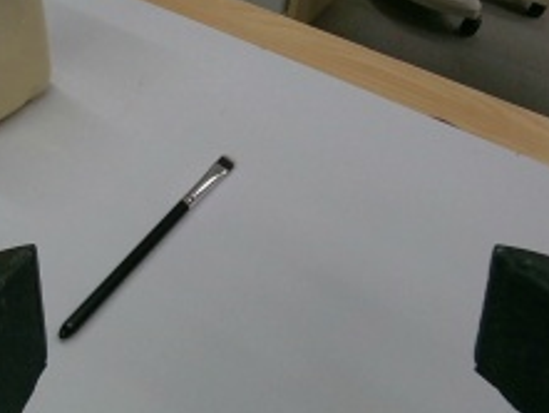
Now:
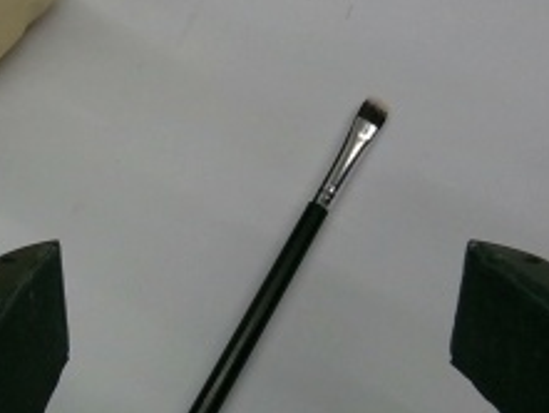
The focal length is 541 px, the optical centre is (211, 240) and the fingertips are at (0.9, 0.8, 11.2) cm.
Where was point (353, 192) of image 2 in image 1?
[208, 204]
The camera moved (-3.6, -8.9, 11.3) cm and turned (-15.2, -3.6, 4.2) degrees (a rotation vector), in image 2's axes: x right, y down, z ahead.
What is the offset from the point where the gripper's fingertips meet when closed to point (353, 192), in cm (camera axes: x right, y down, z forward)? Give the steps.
In image 1: (208, 204)
Lens distortion: small
With the camera's turn undone = (208, 204) rotated by (15.2, 3.6, -4.2) degrees = (235, 53)
Shift in y = 53 − 192 = -139 px
Pixels from centre = 53 − 240 = -187 px
Depth = (focal length × move down − pixels from centre × move ahead) / shift = (541 × (-8.9) − (-187) × 11.3) / (-139) = (-4814.9 − (-2113.1)) / (-139) = -2701.8 / (-139) = 19.4 cm
Right of the camera = (x − centre x) × depth / focal length = (353 − 211) × 19.4 / 541 = 5.1 cm
Down from the camera = (y − centre y) × depth / focal length = (192 − 240) × 19.4 / 541 = -1.7 cm
From the fingertips = (right, down, depth) − fingertips = (5.1, -1.7, 19.4) − (0.9, 0.8, 11.2) = (4.2, -2.5, 8.2) cm
Between the fingers? no
